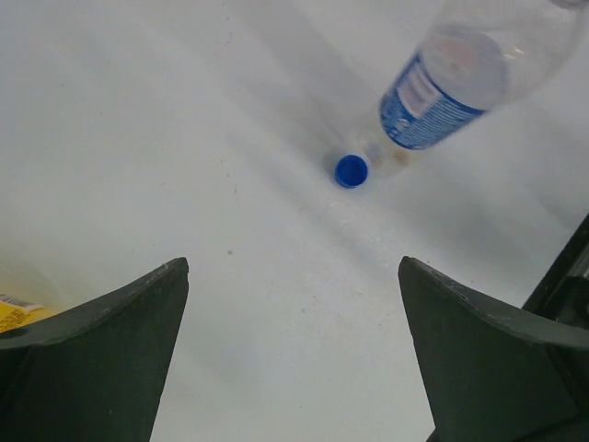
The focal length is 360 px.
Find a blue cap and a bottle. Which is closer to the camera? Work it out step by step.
Blue cap: pixel (352, 168), depth ≈ 34.1 cm
Bottle: pixel (488, 51), depth ≈ 17.9 cm
Comparison: 17.9 < 34.1
Answer: bottle
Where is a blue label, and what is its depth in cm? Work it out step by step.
Location: (420, 114)
Edge pixels: (392, 85), (449, 134)
Size in the image = √((449 − 392)² + (134 − 85)²) = 75 px
Actual size ≈ 5.4 cm
Depth = focal length × actual size / size in the image = 360 × 5.4 / 75 = 25.9 cm
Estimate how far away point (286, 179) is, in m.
0.340
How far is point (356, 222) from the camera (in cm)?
34.3
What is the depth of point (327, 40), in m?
0.363
